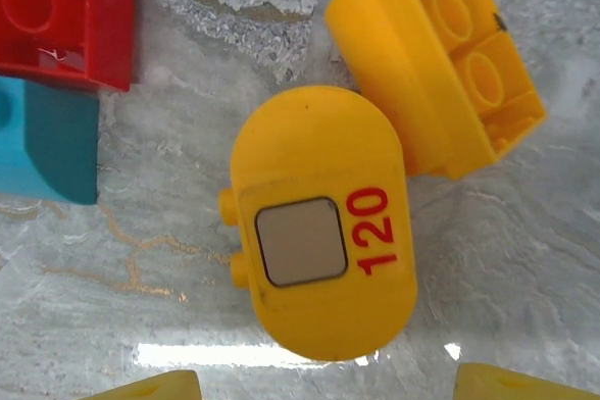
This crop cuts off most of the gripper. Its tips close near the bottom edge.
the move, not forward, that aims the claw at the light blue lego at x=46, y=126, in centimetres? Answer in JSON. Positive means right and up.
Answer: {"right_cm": -6.9, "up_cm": 5.5}
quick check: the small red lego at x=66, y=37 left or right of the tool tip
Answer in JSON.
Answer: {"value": "left"}
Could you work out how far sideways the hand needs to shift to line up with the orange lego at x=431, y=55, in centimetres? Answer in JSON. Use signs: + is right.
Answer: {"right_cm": 2.1}
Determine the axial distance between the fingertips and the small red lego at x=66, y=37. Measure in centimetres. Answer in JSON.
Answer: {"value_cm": 3.3}
